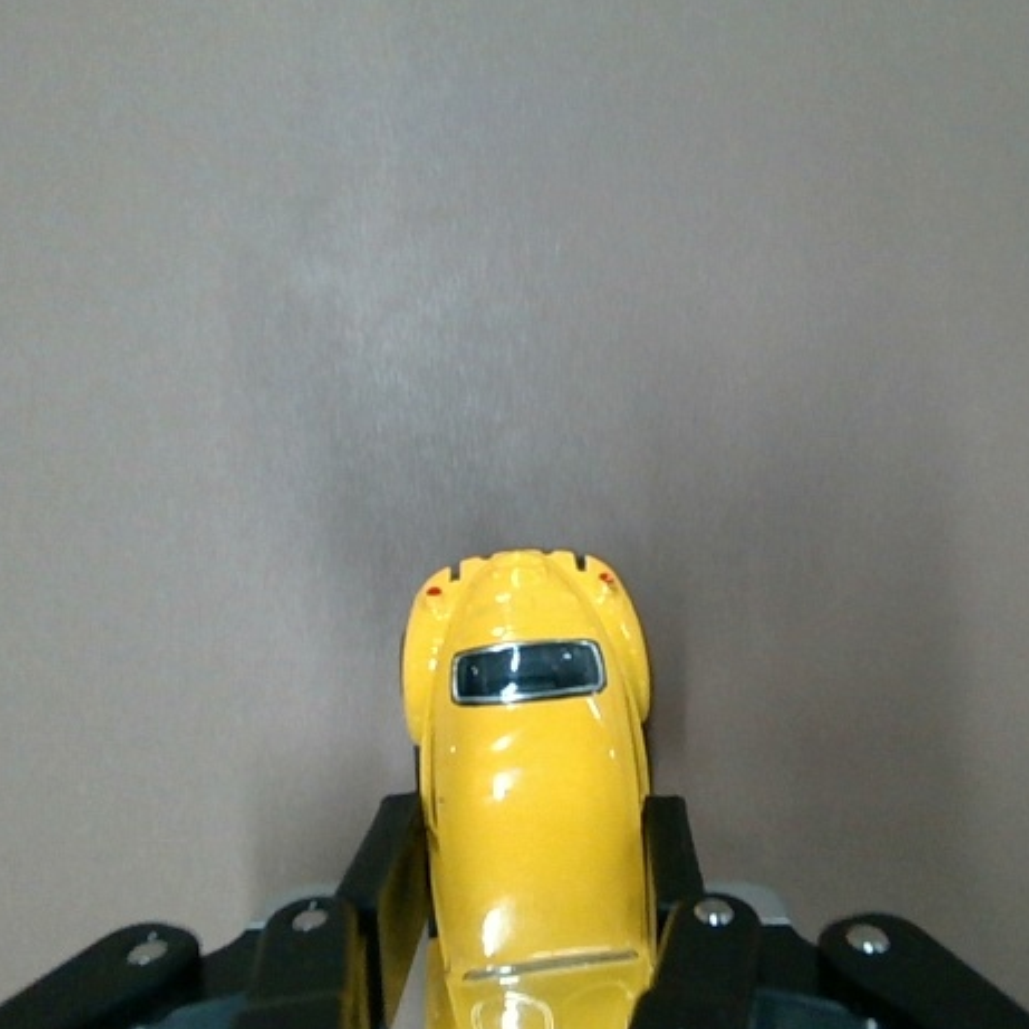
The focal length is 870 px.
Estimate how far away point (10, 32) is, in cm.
17.5
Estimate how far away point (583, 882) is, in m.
0.142
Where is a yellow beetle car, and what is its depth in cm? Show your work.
Pixel: (525, 650)
Edges: (422, 809), (647, 796)
Span in pixels = √((647 - 422)² + (809 - 796)²) = 225 px
Actual span ≈ 3.9 cm
Depth = focal length · actual span / span in pixels = 870 · 3.9 / 225 = 15.1 cm
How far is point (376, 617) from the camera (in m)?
0.176
